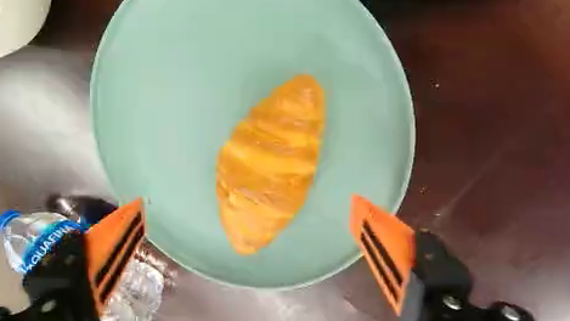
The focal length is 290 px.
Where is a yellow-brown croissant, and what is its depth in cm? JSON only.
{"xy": [266, 162], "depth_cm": 18.3}
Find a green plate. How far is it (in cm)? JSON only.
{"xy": [220, 26], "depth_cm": 20.6}
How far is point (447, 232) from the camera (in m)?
0.198
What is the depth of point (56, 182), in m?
0.324
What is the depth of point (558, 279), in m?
0.181
